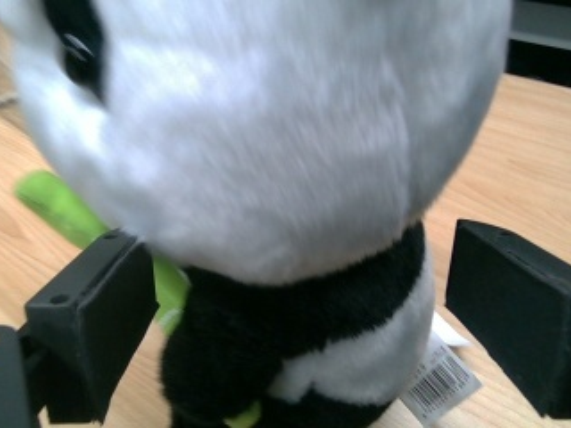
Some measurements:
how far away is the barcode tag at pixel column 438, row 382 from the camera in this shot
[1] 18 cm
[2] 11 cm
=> 1
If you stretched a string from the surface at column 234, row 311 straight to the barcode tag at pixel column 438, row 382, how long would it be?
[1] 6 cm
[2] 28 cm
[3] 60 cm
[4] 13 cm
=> 4
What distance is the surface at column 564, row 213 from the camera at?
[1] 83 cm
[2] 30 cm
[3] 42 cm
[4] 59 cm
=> 2
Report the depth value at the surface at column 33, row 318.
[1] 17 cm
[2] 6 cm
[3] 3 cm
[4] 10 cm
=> 2
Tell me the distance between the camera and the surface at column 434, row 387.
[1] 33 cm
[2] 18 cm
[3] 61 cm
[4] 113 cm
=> 2
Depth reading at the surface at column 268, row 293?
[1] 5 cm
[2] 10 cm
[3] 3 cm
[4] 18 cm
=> 2
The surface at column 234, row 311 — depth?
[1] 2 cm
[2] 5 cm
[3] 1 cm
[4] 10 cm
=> 4
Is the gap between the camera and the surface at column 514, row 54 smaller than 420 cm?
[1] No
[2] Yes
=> 2
